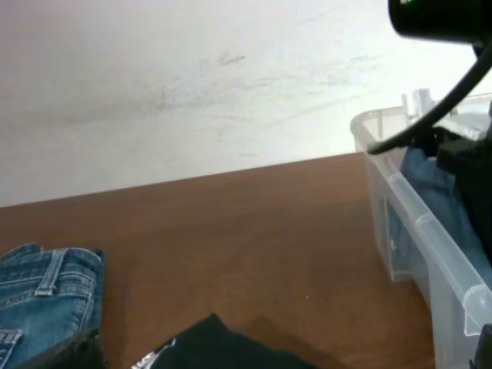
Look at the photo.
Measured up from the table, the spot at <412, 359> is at 0 centimetres.
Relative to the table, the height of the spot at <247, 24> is 21 centimetres.
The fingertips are 17 centimetres off the table.
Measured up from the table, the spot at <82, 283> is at 4 centimetres.
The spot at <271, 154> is 2 centimetres above the table.
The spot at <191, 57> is 18 centimetres above the table.
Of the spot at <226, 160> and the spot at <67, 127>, the spot at <67, 127> is higher.
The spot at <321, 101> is 9 centimetres above the table.
